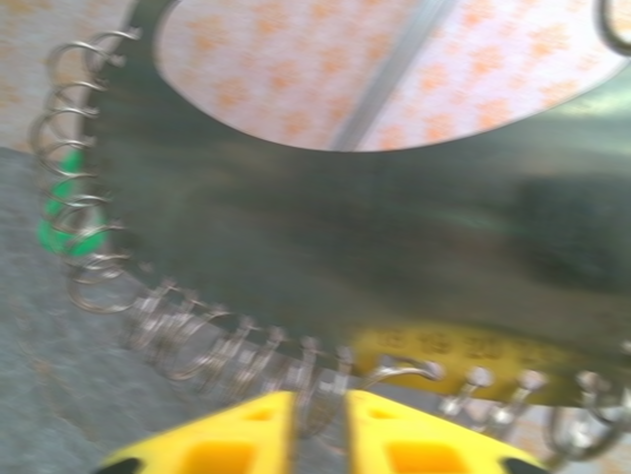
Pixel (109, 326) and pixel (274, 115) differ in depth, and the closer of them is pixel (109, 326).
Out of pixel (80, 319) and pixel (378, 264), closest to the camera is pixel (378, 264).
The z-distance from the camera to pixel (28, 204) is 46.5 centimetres.
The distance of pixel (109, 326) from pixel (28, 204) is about 18.2 centimetres.
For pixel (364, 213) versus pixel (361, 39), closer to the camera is pixel (364, 213).
